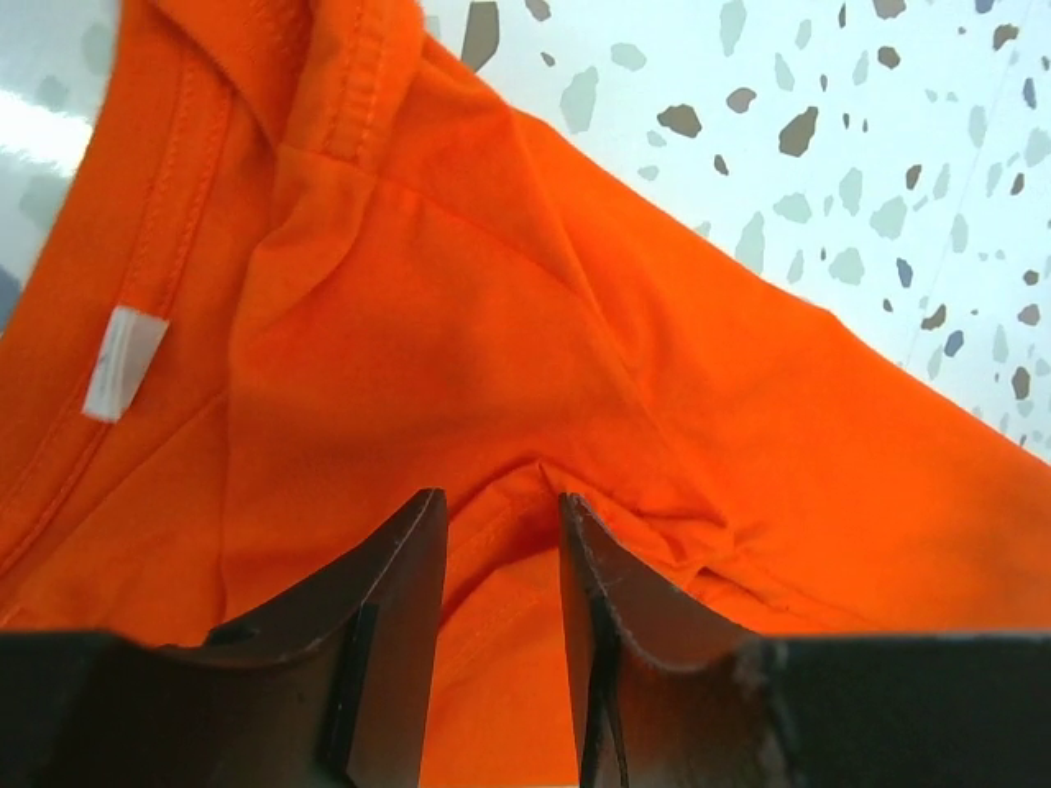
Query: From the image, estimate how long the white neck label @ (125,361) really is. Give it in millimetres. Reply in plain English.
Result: 28 millimetres or so.
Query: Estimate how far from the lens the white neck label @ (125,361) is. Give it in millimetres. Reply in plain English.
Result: Close to 160 millimetres.
